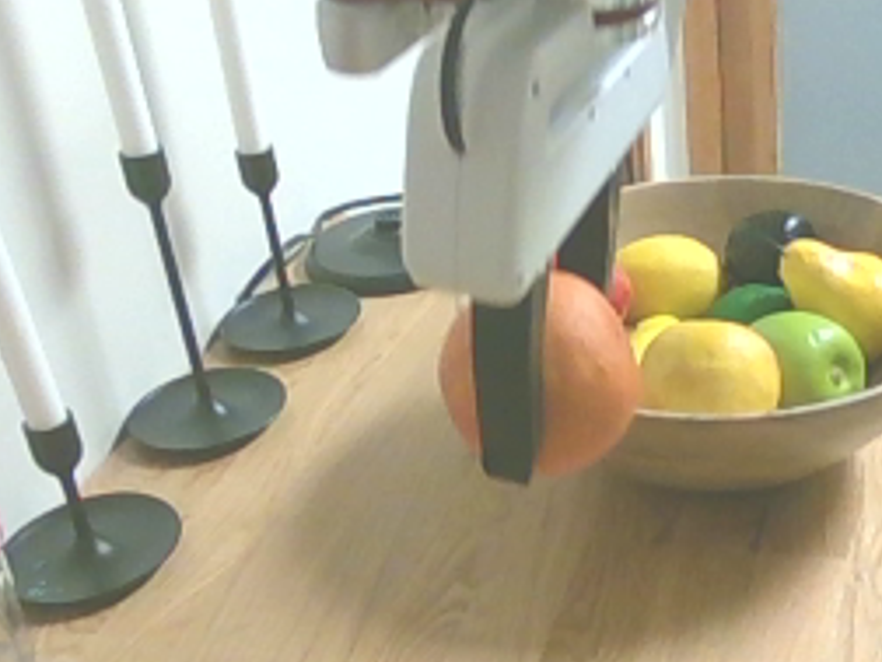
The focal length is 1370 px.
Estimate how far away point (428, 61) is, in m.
0.375
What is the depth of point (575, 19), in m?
0.404
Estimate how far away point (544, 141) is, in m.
0.395
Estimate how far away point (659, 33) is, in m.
0.518
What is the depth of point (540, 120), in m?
0.387
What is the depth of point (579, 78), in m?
0.428
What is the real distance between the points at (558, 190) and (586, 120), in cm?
3.1
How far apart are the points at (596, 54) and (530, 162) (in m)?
0.076
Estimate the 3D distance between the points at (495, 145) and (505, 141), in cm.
0.3
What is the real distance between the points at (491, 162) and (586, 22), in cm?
6.5
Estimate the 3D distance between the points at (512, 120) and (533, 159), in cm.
1.8
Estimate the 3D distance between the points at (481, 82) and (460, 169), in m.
0.025
